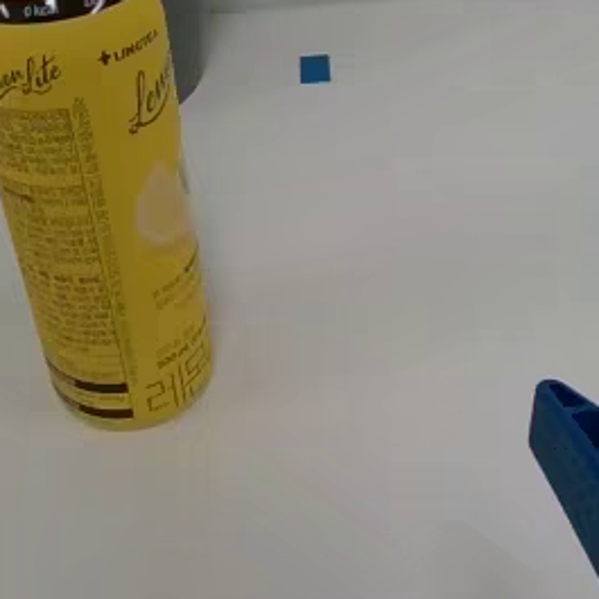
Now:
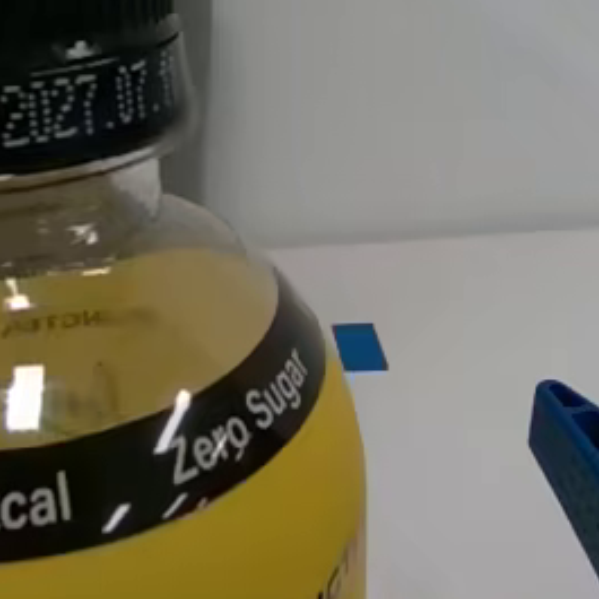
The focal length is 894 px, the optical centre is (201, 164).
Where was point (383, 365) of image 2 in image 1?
[328, 78]
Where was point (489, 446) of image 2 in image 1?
[382, 121]
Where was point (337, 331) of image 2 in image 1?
[303, 61]
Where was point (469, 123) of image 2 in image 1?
out of view
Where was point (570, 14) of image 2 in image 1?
out of view
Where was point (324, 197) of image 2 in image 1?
out of view
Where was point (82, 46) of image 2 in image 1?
out of view
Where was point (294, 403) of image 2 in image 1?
out of view
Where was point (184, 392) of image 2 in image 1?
out of view
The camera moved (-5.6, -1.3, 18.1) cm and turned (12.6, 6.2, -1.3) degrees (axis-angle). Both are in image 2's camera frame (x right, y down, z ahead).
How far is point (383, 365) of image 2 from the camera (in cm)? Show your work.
Same point in image 1: (328, 78)
Lens distortion: small
Corrected for the turn = (328, 78) rotated by (-12.6, -6.2, 1.3) degrees = (230, 277)
Parallax in x = 230 - 383 = -153 px
Pixels from centre = 230 - 201 = 29 px
Depth = (focal length * move right - pixels from centre * move ahead) / parallax = (894 * (-5.6) - 29 * 18.1) / (-153) = (-5006.4 - 524.9) / (-153) = -5531.3 / (-153) = 36.2 cm
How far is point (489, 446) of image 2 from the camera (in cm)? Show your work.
Same point in image 1: (382, 121)
Lens distortion: small
Corrected for the turn = (382, 121) rotated by (-12.6, -6.2, 1.3) degrees = (283, 321)
Parallax in x = 283 - 489 = -206 px
Pixels from centre = 283 - 201 = 82 px
Depth = (focal length * move right - pixels from centre * move ahead) / parallax = (894 * (-5.6) - 82 * 18.1) / (-206) = (-5006.4 - 1484.2) / (-206) = -6490.6 / (-206) = 31.5 cm
